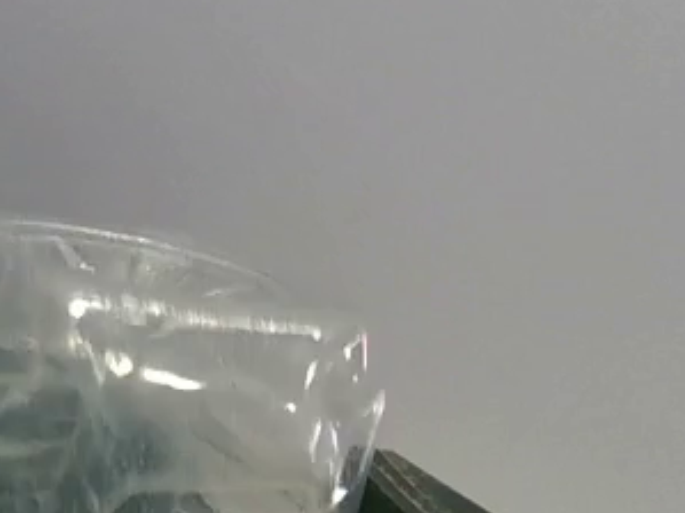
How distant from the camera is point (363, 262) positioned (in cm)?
43.9

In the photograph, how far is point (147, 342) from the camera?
124 millimetres

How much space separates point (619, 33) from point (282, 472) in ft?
1.054

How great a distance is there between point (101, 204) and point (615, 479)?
0.277m

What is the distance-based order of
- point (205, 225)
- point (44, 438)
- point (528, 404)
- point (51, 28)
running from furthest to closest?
point (528, 404) → point (205, 225) → point (51, 28) → point (44, 438)

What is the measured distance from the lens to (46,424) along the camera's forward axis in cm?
12.0

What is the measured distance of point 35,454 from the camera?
4.71 inches

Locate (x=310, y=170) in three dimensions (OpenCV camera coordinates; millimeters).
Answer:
(-15, -35, 419)

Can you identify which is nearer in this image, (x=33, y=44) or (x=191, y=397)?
(x=191, y=397)

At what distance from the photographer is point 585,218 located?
441 mm

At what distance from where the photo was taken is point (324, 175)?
0.420 meters

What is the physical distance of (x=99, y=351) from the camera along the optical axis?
0.121 meters

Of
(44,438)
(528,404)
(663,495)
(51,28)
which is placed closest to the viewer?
(44,438)

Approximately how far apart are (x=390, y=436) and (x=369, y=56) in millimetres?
180

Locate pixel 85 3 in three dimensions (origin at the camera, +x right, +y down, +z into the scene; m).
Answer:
(-0.099, -0.098, 0.380)

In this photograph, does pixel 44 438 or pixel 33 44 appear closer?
pixel 44 438

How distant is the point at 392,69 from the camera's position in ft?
1.332

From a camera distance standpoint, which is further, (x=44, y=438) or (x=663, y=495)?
(x=663, y=495)

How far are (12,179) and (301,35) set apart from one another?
0.429 feet

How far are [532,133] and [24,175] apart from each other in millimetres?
206

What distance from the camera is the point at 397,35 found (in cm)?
40.1

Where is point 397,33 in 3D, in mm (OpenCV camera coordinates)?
(18, -84, 400)

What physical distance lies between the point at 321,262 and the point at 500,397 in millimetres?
109
